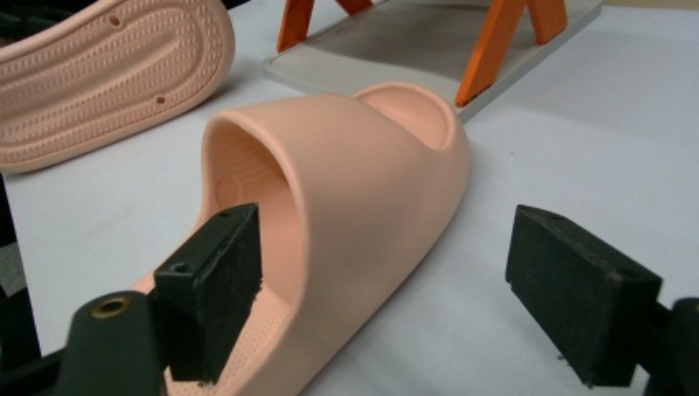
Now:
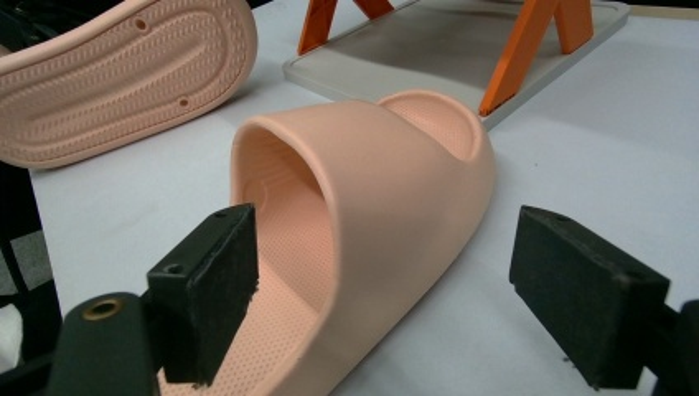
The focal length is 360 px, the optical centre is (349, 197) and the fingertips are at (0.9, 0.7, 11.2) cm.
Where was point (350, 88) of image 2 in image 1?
[328, 83]
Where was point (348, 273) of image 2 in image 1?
[318, 264]
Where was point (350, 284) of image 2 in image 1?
[321, 275]
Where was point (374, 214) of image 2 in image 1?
[344, 206]
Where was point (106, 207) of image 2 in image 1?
[82, 209]
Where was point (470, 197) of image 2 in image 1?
[445, 186]
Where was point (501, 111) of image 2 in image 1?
[478, 101]
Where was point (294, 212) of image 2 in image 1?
[269, 208]
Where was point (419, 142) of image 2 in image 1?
[391, 134]
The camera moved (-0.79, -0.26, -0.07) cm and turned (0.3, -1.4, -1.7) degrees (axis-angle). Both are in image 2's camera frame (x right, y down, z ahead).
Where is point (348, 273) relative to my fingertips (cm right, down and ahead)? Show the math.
Same point in image 1: (318, 264)
Lens distortion: small
With the camera's turn undone = (318, 264) rotated by (-0.3, 1.4, 1.7) degrees = (325, 265)
Disparity in x = 325 − 348 = -23 px
Pixels from centre = 325 − 349 = -24 px
Depth = (focal length × move right − pixels from centre × move ahead) / disparity = (360 × (-0.79) − (-24) × (-0.07)) / (-23) = (-284.4 − 1.68) / (-23) = -286.08 / (-23) = 12.4 cm
Right of the camera = (x − centre x) × depth / focal length = (348 − 349) × 12.4 / 360 = 0.0 cm
Down from the camera = (y − centre y) × depth / focal length = (273 − 197) × 12.4 / 360 = 2.6 cm
From the fingertips = (right, down, depth) − fingertips = (0.0, 2.6, 12.4) − (0.9, 0.7, 11.2) = (-0.9, 1.9, 1.2) cm
Between the fingers? no
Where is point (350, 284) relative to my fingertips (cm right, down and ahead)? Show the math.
Same point in image 1: (321, 275)
Lens distortion: small
With the camera's turn undone = (321, 275) rotated by (-0.3, 1.4, 1.7) degrees = (327, 276)
Disparity in x = 327 − 350 = -23 px
Pixels from centre = 327 − 349 = -22 px
Depth = (focal length × move right − pixels from centre × move ahead) / disparity = (360 × (-0.79) − (-22) × (-0.07)) / (-23) = (-284.4 − 1.54) / (-23) = -285.94 / (-23) = 12.4 cm
Right of the camera = (x − centre x) × depth / focal length = (350 − 349) × 12.4 / 360 = 0.0 cm
Down from the camera = (y − centre y) × depth / focal length = (284 − 197) × 12.4 / 360 = 3.0 cm
From the fingertips = (right, down, depth) − fingertips = (0.0, 3.0, 12.4) − (0.9, 0.7, 11.2) = (-0.9, 2.3, 1.2) cm
Between the fingers? no
